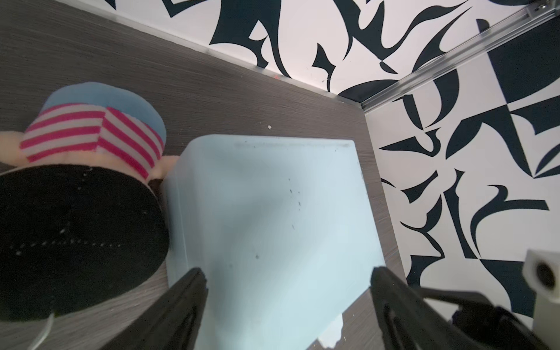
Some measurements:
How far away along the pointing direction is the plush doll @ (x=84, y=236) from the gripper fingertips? About 0.024 meters along the axis.
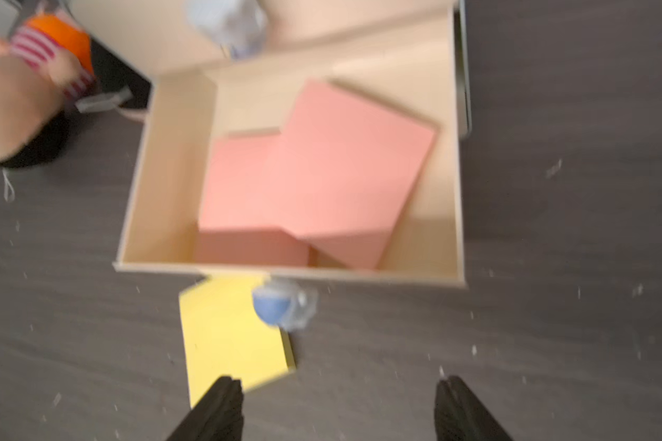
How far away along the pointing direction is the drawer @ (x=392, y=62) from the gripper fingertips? About 0.128 meters along the axis.
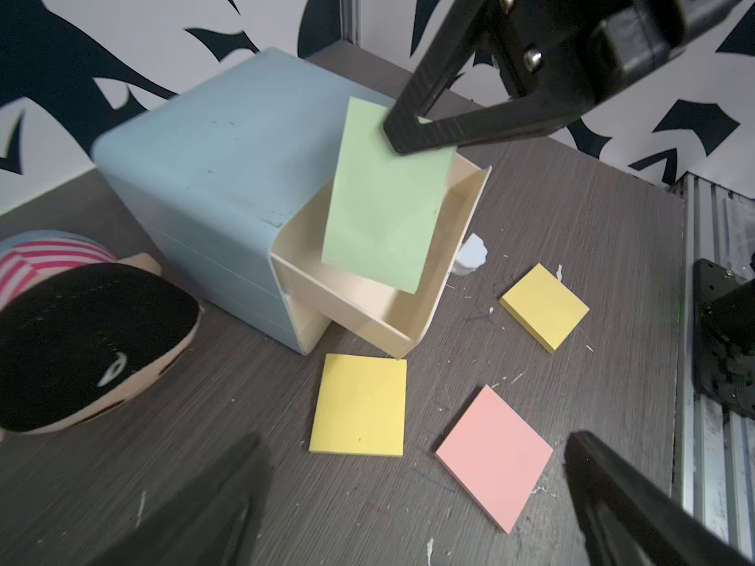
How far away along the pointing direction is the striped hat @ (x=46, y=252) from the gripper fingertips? About 0.165 meters along the axis.
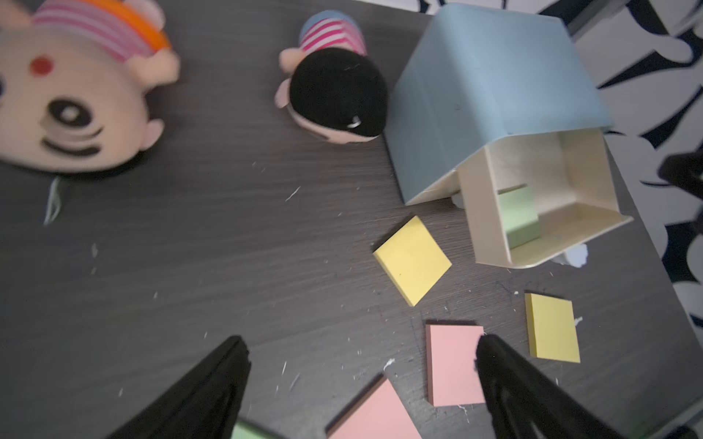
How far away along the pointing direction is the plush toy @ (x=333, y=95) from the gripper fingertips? About 0.207 meters along the axis.
